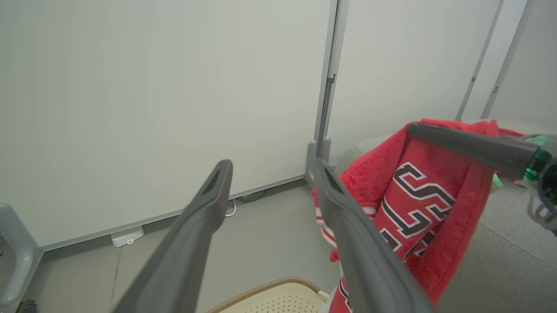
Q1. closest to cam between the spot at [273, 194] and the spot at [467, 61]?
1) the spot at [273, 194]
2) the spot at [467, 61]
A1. 1

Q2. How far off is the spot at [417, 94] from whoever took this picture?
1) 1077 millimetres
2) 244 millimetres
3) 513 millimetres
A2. 1

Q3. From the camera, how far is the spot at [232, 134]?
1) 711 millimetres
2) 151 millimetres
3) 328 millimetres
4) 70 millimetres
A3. 1

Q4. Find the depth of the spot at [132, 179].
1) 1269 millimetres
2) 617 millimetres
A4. 2

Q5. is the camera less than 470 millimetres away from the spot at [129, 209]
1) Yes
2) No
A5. 2

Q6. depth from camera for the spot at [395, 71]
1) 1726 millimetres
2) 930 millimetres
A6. 2

